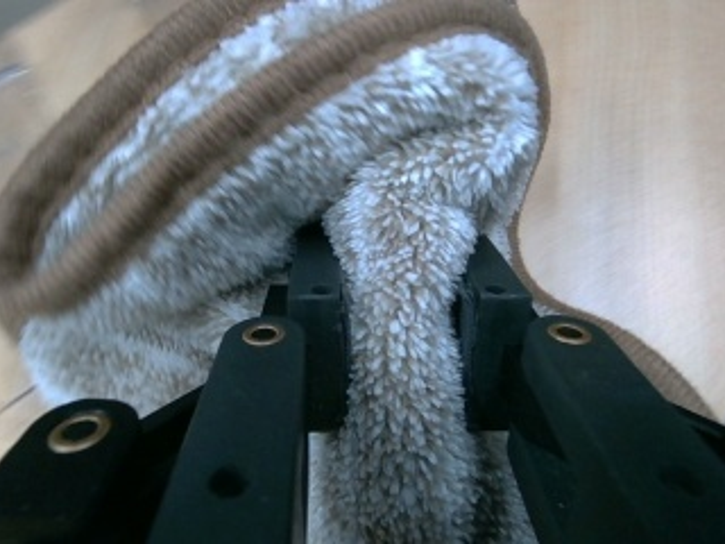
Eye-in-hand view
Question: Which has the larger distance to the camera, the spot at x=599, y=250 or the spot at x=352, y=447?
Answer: The spot at x=599, y=250.

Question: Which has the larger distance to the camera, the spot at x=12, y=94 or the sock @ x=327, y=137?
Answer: The spot at x=12, y=94.

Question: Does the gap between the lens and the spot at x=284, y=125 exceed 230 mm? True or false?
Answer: False.

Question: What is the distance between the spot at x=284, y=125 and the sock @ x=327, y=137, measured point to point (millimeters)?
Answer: Approximately 8 mm.

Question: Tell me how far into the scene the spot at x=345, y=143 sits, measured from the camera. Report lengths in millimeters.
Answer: Approximately 94 mm.

